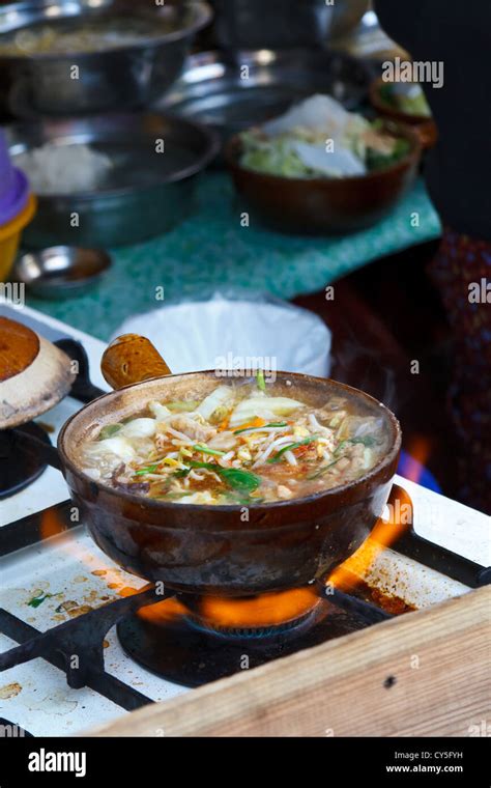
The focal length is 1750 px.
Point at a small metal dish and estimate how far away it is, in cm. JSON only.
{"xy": [61, 271], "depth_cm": 191.9}
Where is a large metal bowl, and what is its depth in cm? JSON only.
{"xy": [127, 181], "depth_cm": 198.3}
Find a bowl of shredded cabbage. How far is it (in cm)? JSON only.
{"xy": [323, 168], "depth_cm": 194.4}
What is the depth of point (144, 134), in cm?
206.9
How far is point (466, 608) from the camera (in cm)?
109.0
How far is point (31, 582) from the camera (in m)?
1.217
